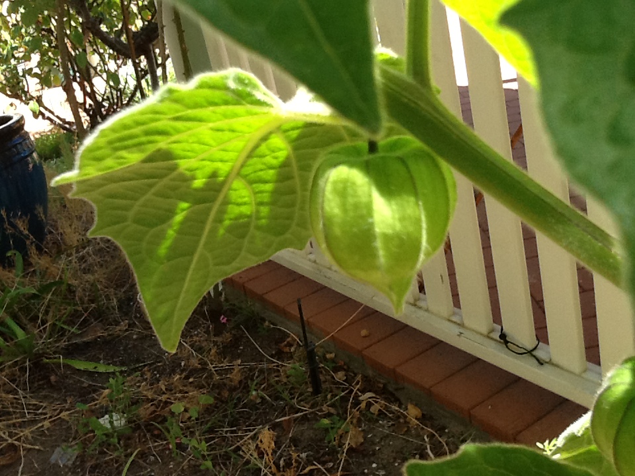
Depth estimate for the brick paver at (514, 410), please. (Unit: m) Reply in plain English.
It's about 1.76 meters away.

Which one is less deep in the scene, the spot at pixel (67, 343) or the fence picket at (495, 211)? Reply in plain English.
The fence picket at (495, 211) is nearer the lens.

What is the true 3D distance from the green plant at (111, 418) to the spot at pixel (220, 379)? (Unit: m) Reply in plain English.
Around 0.23 meters, point to point.

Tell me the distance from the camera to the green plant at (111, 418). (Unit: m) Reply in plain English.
That's 1.95 meters.

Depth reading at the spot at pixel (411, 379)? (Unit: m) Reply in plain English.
Maybe 1.88 meters.

